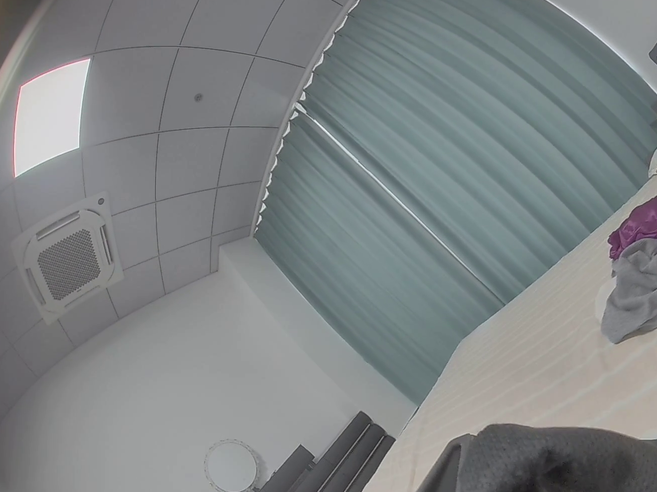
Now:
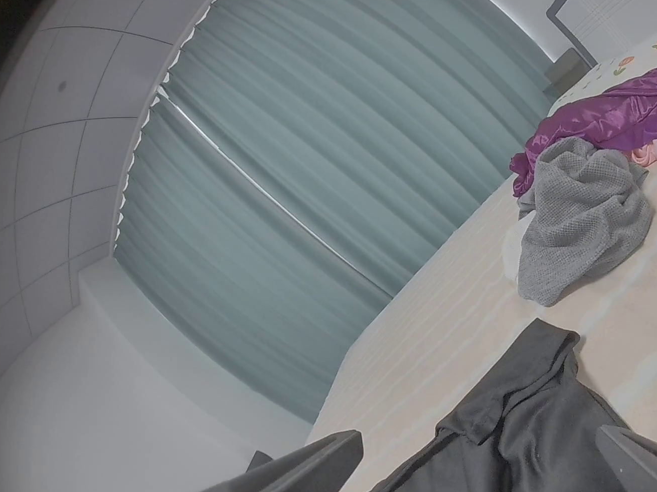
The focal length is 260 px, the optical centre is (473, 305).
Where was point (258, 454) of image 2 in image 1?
[361, 416]
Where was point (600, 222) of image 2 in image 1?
[646, 305]
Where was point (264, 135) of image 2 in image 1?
[401, 157]
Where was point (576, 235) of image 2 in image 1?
[635, 307]
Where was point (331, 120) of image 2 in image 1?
[460, 148]
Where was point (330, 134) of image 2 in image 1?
[459, 160]
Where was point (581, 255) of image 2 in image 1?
[635, 320]
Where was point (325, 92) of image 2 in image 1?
[454, 124]
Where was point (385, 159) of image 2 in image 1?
[506, 185]
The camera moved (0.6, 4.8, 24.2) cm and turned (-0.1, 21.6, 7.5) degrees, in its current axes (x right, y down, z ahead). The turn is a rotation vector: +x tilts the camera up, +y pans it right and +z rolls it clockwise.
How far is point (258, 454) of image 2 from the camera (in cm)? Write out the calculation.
Same point in image 1: (361, 416)
Lens distortion: too large to triangulate
Depth by eye ≈ 152.8 cm
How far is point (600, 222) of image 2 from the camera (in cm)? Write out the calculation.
Same point in image 1: (646, 305)
Lens distortion: too large to triangulate
Depth by eye ≈ 21.9 cm
